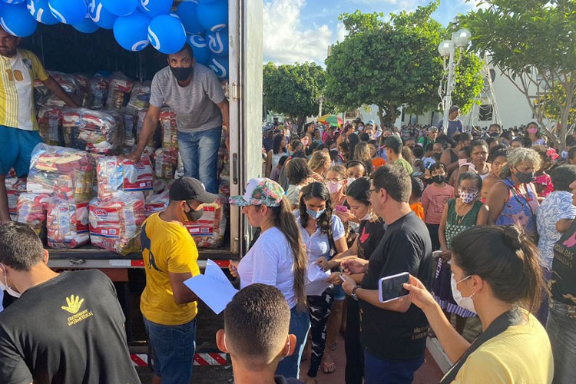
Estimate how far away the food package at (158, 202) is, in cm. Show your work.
Opposite edges: (167, 190), (145, 216)
Actual size: about 33.5 cm
Size in pixels = sqrt((167 - 145)^2 + (216 - 190)^2) = 34 px
Focal length: about 380 px
Distance from the camera = focal length * actual size / size in pixels = 380 * 33.5 / 34 = 374.4 cm
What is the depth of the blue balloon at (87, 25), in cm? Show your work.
Opposite edges: (72, 26), (98, 28)
Actual size: about 26.2 cm
Size in pixels = sqrt((98 - 72)^2 + (28 - 26)^2) = 26 px
Distance from the camera = focal length * actual size / size in pixels = 380 * 26.2 / 26 = 382.9 cm
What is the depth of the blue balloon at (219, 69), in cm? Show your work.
Opposite edges: (220, 56), (220, 79)
Actual size: about 23.7 cm
Size in pixels = 79 - 56 = 23 px
Distance from the camera = focal length * actual size / size in pixels = 380 * 23.7 / 23 = 391.6 cm
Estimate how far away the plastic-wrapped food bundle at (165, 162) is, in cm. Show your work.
Opposite edges: (165, 149), (165, 179)
Actual size: about 34.3 cm
Size in pixels = 179 - 149 = 30 px
Distance from the camera = focal length * actual size / size in pixels = 380 * 34.3 / 30 = 434.5 cm
